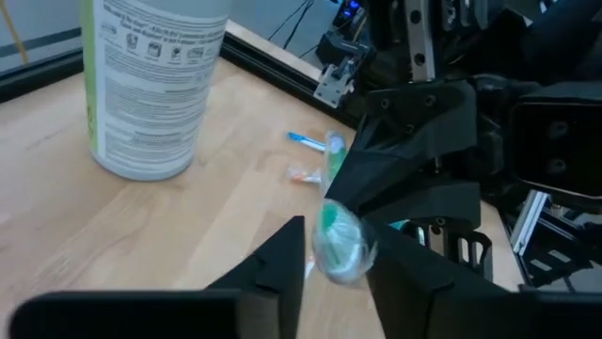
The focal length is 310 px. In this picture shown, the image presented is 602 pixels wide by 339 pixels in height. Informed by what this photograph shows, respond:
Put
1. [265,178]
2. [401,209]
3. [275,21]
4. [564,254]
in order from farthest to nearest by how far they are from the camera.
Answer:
[275,21] > [564,254] > [265,178] > [401,209]

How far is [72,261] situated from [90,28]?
0.597 feet

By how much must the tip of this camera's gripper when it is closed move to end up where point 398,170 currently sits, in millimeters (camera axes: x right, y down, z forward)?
(31, -20, 23)

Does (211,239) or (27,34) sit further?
(27,34)

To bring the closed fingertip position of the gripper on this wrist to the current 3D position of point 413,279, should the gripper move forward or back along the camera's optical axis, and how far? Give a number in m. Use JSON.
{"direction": "back", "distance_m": 0.043}

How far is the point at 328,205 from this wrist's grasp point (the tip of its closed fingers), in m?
0.010

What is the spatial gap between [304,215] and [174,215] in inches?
6.02

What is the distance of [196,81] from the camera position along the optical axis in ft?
0.870

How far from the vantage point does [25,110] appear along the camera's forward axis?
0.320m

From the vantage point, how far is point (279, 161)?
43.8 centimetres

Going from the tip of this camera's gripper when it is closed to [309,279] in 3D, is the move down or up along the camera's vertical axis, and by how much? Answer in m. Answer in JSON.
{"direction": "down", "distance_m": 0.094}

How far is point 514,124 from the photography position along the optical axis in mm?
154

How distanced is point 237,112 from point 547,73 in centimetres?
38.6

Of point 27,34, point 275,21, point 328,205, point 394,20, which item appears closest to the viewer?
point 328,205

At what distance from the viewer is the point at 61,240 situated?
0.826ft

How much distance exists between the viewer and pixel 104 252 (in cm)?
26.0

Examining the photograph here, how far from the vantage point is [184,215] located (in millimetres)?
317

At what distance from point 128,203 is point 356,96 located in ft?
1.414

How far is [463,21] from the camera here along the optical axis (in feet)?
0.477

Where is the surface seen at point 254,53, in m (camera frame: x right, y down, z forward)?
(-0.097, -0.237, 0.604)

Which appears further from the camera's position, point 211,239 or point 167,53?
point 211,239

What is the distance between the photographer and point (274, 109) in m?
0.525

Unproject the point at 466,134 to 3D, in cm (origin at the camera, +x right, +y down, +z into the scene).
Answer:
(7.4, -1.7, 13.7)

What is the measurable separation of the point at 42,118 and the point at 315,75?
49.2cm

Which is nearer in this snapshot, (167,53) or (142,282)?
(167,53)

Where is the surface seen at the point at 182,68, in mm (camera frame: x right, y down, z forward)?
(-97, -84, 245)

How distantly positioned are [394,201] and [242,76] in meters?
0.482
